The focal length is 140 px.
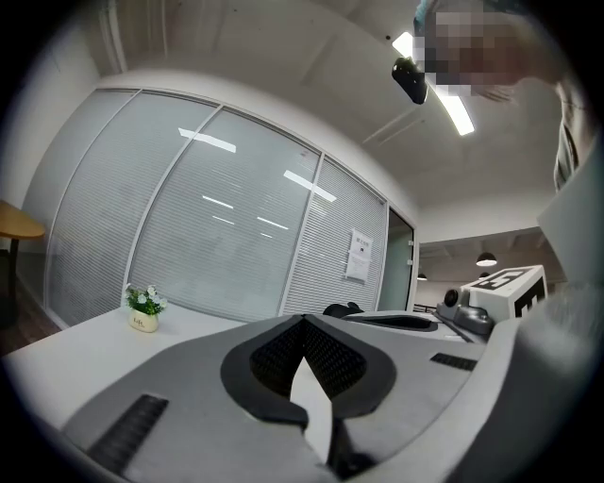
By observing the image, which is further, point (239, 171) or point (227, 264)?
point (239, 171)

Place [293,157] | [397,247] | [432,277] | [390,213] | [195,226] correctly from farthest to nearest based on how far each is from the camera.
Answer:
[432,277] > [397,247] > [390,213] > [293,157] > [195,226]

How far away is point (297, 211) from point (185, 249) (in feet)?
2.933

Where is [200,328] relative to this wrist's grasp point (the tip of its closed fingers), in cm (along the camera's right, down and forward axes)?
(-54.4, 39.8, 47.0)

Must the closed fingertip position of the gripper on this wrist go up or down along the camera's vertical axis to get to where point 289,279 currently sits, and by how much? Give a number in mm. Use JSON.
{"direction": "down", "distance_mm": 233}

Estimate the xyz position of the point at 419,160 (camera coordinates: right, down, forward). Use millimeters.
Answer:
(2268, -1597, 2112)

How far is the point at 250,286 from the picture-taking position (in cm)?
95.7

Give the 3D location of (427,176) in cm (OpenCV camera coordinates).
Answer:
(256.8, -136.3, 226.7)

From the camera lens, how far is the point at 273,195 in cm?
111.4

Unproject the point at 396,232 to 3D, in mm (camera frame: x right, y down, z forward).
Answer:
(1725, -179, 2367)

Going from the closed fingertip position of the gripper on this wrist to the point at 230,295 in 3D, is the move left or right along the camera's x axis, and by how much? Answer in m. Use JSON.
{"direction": "left", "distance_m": 0.510}

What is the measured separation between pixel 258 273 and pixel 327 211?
2.703 feet

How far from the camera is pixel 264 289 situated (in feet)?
3.272

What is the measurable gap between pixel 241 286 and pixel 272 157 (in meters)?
1.105

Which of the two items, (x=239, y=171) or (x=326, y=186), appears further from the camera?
(x=326, y=186)

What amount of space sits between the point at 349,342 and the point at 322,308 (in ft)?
4.067

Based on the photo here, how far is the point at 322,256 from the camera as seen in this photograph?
4.080 ft

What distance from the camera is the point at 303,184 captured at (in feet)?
4.106

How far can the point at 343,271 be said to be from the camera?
1331 millimetres

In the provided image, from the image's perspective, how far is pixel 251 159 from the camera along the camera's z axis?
106.4 centimetres

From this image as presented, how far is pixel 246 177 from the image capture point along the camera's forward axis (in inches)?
40.67

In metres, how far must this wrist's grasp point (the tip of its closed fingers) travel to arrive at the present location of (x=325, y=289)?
1.177

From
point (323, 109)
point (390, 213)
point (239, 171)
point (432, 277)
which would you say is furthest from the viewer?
point (432, 277)

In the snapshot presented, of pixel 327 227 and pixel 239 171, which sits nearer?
pixel 239 171

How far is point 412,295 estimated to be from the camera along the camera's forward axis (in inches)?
75.33

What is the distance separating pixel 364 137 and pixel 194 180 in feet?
7.727

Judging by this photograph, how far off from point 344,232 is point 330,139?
3.833ft
